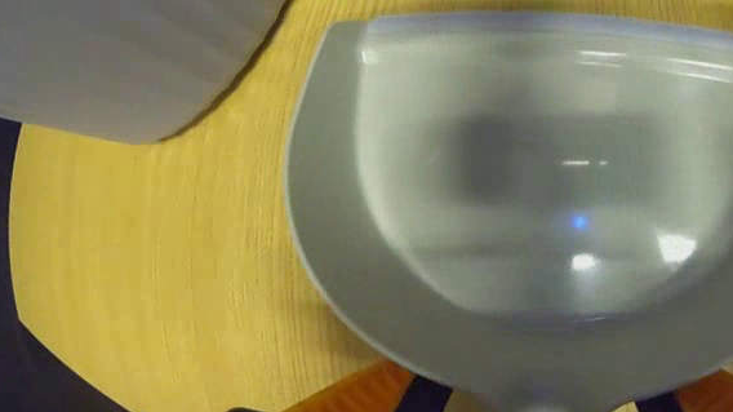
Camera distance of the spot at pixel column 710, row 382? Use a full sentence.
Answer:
The camera is separated from the spot at pixel column 710, row 382 by 0.078 m.
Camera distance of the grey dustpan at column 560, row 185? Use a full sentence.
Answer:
The camera is separated from the grey dustpan at column 560, row 185 by 0.140 m.
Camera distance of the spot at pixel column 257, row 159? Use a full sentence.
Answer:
The camera is separated from the spot at pixel column 257, row 159 by 0.221 m.
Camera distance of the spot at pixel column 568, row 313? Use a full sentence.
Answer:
The camera is separated from the spot at pixel column 568, row 313 by 0.131 m.
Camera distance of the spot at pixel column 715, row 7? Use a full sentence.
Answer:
The camera is separated from the spot at pixel column 715, row 7 by 0.130 m.
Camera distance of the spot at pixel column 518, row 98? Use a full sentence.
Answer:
The camera is separated from the spot at pixel column 518, row 98 by 0.148 m.
